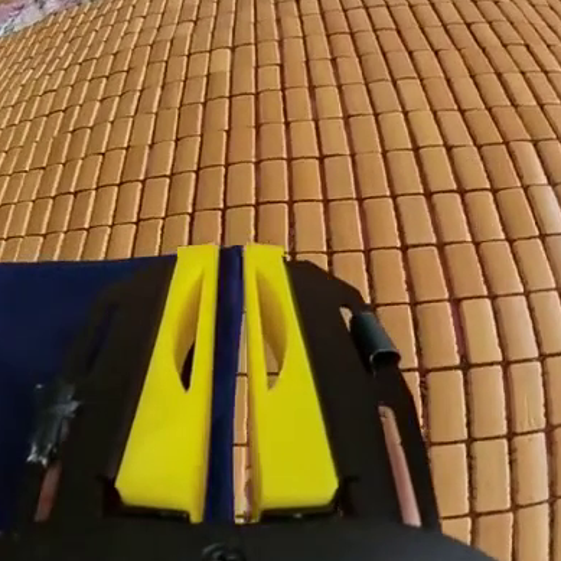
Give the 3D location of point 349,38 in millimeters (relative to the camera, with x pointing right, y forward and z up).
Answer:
(73, 347, 231)

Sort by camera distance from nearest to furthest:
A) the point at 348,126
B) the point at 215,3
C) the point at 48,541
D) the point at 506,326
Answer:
1. the point at 48,541
2. the point at 506,326
3. the point at 348,126
4. the point at 215,3

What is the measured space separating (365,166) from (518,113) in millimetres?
143

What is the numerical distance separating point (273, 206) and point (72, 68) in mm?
341

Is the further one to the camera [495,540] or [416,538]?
[495,540]

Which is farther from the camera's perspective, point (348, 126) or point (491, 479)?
point (348, 126)

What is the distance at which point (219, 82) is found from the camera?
0.344 m

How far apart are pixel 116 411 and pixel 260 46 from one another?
385 mm

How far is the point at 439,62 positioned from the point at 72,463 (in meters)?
0.386

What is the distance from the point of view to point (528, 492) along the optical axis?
184mm

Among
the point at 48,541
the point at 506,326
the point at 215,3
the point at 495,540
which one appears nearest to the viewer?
the point at 48,541

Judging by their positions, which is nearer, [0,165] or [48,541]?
[48,541]

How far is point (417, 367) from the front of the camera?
221 millimetres

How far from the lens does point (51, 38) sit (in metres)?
0.462

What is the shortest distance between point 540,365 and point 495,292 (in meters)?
0.051

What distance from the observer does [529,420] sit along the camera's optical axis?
0.653 feet

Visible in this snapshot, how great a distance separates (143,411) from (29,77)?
0.547 meters

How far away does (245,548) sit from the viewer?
4.8 cm

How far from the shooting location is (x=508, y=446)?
197 mm

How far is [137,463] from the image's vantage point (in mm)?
62

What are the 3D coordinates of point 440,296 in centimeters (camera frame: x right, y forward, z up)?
(9.7, 23.6, -1.0)

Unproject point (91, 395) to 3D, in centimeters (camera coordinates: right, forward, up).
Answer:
(-3.5, 7.0, -2.3)

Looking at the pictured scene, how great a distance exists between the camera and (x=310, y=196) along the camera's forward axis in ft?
0.916
